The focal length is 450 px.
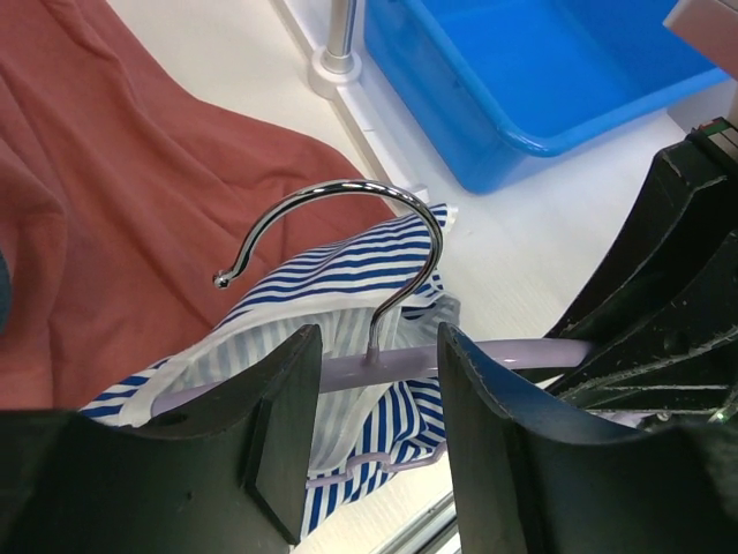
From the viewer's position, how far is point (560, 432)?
63 millimetres

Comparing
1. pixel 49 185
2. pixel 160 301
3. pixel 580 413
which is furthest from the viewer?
pixel 160 301

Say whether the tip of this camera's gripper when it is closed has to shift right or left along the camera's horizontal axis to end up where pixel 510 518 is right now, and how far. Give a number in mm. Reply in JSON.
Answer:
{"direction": "right", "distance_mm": 19}

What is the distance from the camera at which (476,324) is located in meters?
0.429

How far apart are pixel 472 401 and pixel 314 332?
0.191 ft

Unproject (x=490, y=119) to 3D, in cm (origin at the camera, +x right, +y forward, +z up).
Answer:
(9.5, 36.8, 13.0)

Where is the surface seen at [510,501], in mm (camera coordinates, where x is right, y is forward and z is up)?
(20, 66, -33)

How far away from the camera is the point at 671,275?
163mm

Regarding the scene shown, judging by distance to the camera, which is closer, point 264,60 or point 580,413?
point 580,413

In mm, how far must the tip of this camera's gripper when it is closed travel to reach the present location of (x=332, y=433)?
148

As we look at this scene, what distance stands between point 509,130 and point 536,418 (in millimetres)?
332

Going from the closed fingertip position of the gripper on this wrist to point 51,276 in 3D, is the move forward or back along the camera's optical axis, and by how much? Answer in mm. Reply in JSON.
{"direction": "forward", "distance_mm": 70}

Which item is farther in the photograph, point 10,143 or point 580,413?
point 10,143

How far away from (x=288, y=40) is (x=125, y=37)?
0.693ft

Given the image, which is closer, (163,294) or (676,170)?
(676,170)

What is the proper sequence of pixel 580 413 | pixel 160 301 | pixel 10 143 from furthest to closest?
pixel 160 301, pixel 10 143, pixel 580 413

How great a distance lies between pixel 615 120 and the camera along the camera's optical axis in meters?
0.398

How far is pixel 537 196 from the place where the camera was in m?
0.509

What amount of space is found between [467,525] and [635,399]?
0.404 ft

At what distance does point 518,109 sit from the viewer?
549 millimetres

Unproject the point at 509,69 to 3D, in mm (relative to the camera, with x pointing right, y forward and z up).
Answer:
(172, 573, 266)

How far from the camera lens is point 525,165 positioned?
0.422m

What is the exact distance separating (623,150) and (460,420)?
58.9 centimetres

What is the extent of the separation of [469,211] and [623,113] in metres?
0.165

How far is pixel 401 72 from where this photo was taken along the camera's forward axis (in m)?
0.481

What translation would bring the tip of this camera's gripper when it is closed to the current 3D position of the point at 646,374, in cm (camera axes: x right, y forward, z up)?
(10.2, 2.0, -1.7)

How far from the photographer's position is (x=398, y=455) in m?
0.296
